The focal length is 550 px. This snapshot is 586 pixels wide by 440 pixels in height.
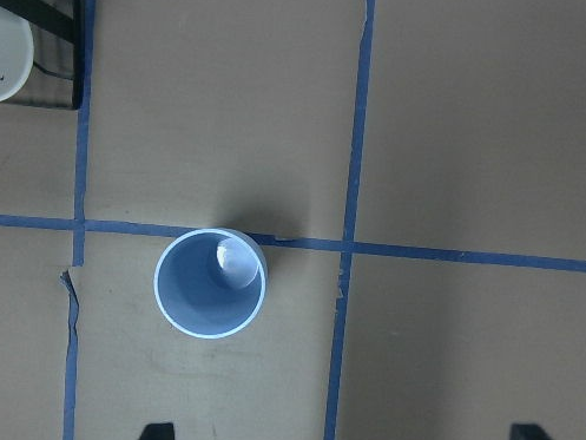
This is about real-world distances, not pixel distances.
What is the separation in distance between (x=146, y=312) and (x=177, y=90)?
0.651 ft

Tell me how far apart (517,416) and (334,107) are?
1.050 ft

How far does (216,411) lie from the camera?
494 millimetres

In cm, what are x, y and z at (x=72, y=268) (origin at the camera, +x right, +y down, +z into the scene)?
(-19.8, 4.4, 49.1)

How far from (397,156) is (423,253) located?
8.8 centimetres

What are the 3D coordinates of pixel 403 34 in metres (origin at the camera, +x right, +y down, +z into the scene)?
(0.094, -0.157, 0.470)

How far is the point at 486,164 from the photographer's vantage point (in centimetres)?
47.3

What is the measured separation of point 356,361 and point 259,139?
21.5 cm

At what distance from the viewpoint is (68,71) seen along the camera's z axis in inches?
18.68

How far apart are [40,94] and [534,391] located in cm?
50.7

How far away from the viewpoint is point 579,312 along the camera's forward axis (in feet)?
1.56

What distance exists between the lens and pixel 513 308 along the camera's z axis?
0.48 metres

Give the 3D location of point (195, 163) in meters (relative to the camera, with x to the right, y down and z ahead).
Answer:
(-0.086, -0.050, 0.483)

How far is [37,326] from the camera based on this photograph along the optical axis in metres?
0.49

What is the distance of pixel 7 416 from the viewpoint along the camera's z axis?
1.643ft

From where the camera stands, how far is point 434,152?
18.68 inches

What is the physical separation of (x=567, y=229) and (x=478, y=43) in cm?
17.8

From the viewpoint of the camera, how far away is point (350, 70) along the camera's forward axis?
473 mm
